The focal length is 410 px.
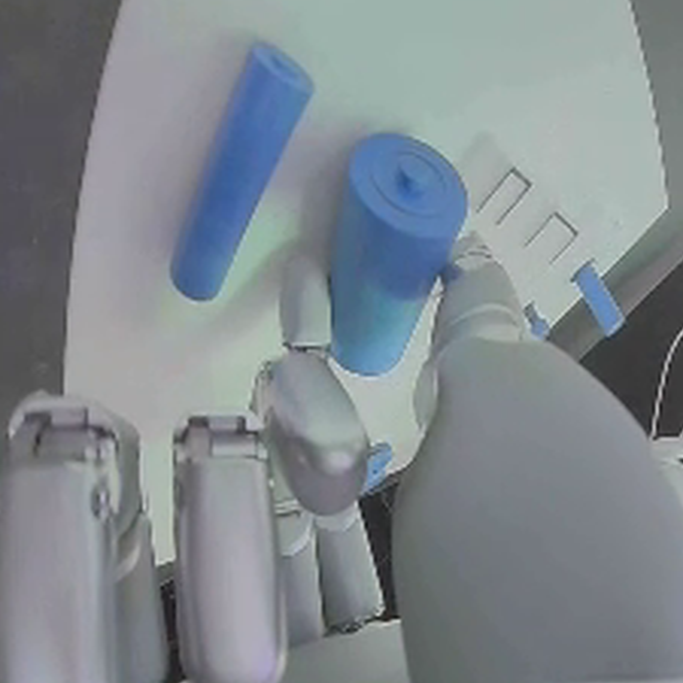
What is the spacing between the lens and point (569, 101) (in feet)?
0.432

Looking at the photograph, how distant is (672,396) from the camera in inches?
22.98

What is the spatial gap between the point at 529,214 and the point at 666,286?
26.57 inches

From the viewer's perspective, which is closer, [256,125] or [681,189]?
[256,125]

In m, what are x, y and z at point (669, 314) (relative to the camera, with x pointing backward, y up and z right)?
(-0.589, 0.052, 0.585)

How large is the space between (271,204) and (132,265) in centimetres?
4.0

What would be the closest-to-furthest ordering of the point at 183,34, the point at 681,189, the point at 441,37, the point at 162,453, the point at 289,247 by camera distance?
1. the point at 183,34
2. the point at 441,37
3. the point at 289,247
4. the point at 162,453
5. the point at 681,189

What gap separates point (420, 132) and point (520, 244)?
0.072 metres

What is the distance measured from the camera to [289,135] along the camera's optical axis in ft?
0.262

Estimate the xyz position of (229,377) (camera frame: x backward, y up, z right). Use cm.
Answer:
(-16.0, -1.1, -4.5)

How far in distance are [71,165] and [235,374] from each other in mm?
94

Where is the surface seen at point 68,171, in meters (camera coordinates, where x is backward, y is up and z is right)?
(-0.079, 0.031, -0.061)

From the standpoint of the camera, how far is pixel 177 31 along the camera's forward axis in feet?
0.225

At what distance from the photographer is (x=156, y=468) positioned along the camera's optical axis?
18.2 centimetres

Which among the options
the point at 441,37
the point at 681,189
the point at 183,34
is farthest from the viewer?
the point at 681,189

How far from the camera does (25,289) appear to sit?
0.300 feet

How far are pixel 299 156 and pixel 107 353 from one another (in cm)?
7.5

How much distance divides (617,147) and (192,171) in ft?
0.654

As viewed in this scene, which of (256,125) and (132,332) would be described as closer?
(256,125)

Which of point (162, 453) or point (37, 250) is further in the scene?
point (162, 453)

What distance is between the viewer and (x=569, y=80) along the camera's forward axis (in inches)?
4.88

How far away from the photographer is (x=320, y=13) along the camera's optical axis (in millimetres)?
79

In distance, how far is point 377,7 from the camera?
0.082 meters
